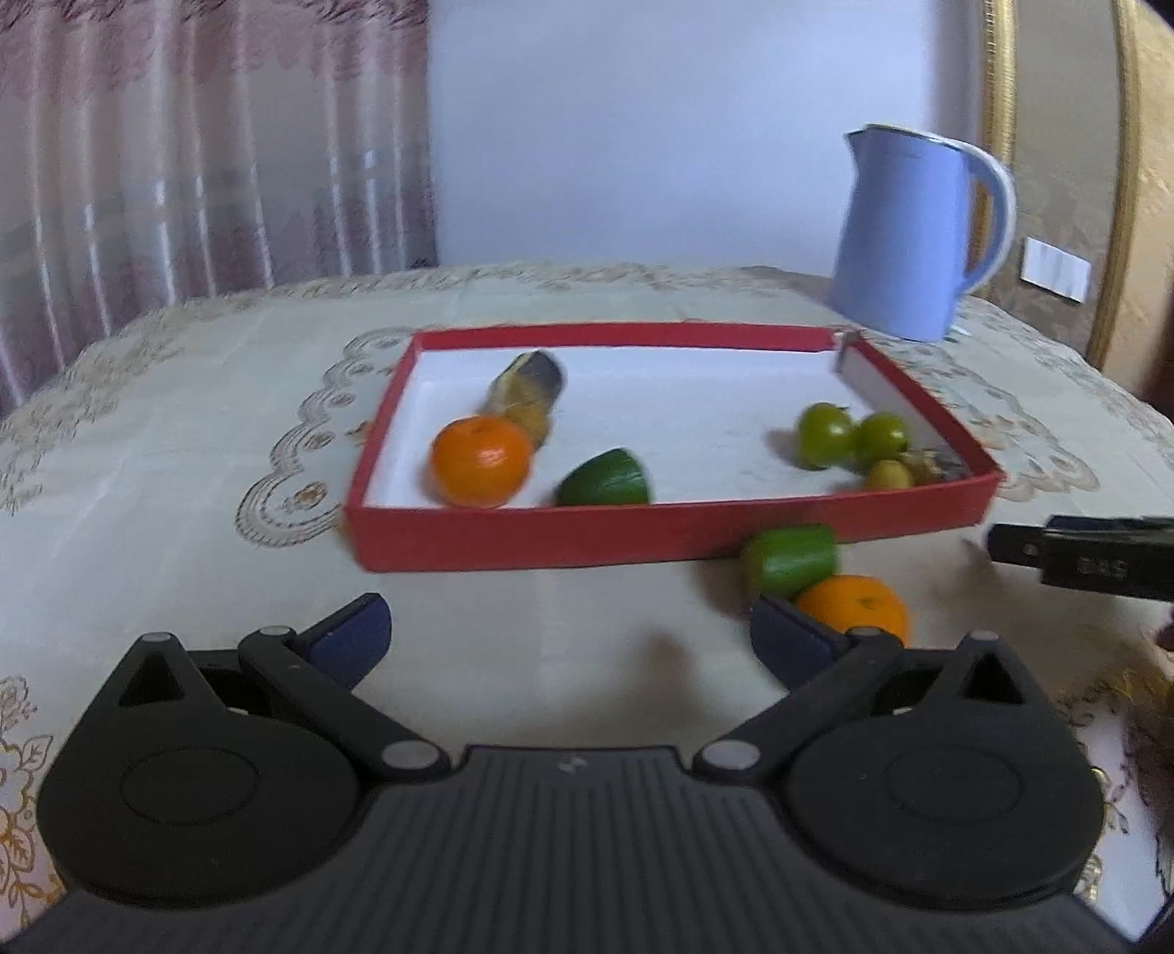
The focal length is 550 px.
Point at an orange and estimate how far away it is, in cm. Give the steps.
Pixel: (478, 459)
Opposite edges: (429, 461), (530, 461)
Apparent size = 530 - 429 = 101 px
Real size: about 4.3 cm
Depth = focal length * real size / apparent size = 550 * 4.3 / 101 = 23.4 cm
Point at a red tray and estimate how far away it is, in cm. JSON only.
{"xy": [687, 376], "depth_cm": 36.1}
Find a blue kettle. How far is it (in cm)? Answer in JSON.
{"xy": [902, 276], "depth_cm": 46.7}
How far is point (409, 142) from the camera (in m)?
1.12
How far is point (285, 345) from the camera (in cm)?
41.8
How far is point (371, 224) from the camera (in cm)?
111.5
